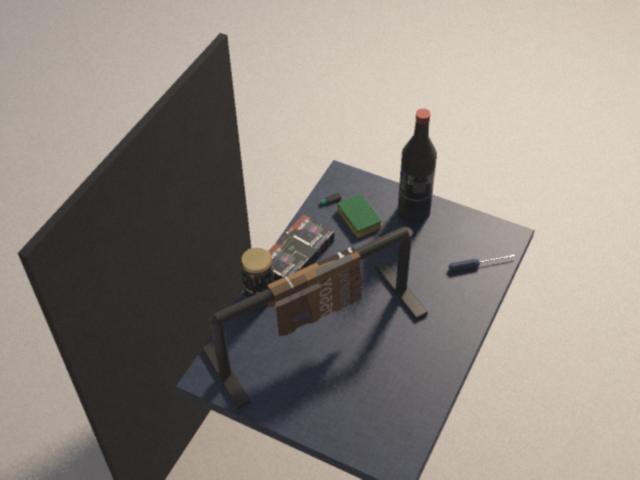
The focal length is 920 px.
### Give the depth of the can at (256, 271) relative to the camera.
1.85 m

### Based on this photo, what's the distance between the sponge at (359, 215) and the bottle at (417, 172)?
0.19 m

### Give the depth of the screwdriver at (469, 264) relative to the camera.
1.99 m

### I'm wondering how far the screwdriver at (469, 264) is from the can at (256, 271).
0.47 m

